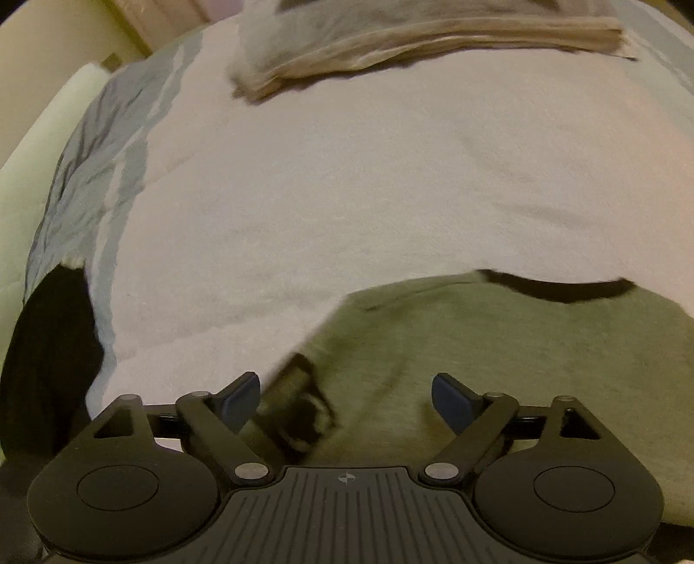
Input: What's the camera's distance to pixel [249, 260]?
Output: Around 10.9 inches.
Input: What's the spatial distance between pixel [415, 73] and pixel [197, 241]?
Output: Around 12.4 inches.
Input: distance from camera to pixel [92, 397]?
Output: Around 11.2 inches.
